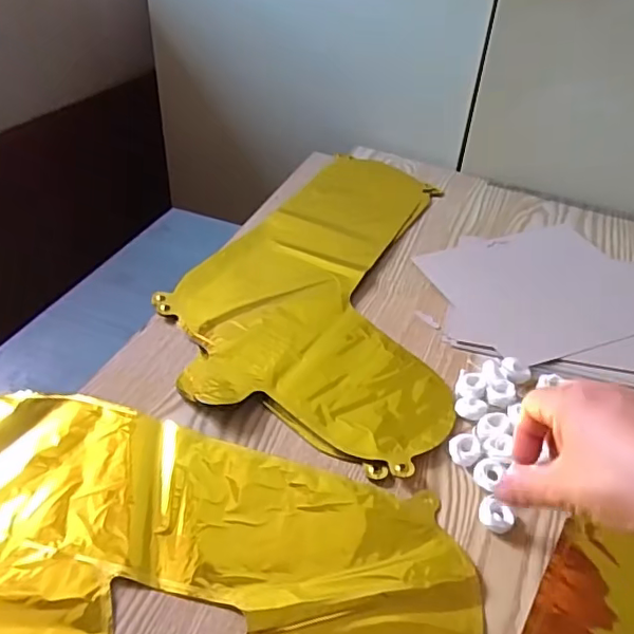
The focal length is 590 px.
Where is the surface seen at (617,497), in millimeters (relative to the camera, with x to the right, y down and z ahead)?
(136, 82, 266)

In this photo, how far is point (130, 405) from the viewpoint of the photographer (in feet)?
1.362

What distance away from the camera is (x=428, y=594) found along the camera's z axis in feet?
1.049

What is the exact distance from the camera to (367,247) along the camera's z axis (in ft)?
1.919

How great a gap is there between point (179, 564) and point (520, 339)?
12.62 inches

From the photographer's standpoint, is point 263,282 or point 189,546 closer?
point 189,546

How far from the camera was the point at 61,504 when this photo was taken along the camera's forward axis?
1.160 feet

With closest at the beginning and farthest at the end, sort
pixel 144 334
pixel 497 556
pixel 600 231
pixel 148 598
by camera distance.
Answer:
pixel 148 598
pixel 497 556
pixel 144 334
pixel 600 231

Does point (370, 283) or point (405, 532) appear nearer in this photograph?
point (405, 532)

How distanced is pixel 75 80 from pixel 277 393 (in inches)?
32.56

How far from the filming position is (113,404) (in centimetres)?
41.2

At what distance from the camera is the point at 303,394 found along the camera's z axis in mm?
423

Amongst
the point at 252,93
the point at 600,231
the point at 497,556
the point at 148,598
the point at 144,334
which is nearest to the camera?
the point at 148,598

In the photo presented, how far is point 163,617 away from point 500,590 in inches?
7.20

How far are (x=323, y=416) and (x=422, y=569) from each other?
0.396ft

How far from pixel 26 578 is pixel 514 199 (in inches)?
24.04

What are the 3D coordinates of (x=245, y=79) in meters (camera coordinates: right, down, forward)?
(-0.110, -0.367, 0.917)

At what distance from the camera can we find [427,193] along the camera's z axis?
68.2 cm

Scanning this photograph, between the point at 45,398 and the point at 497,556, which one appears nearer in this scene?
the point at 497,556

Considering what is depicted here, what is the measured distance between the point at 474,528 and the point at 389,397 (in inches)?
4.37

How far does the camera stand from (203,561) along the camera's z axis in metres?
0.327

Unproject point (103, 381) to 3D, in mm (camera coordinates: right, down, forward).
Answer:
(-157, 48, 434)

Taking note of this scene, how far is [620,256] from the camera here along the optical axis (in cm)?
61.9
